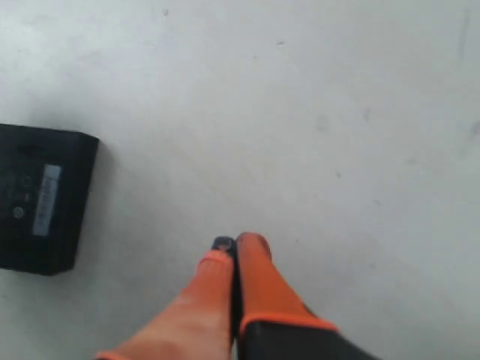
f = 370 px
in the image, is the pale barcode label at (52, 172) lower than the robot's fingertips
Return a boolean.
False.
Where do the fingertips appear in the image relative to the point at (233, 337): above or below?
Above.
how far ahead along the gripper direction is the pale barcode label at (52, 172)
8.7 cm forward.
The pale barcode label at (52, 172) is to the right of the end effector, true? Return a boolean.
false
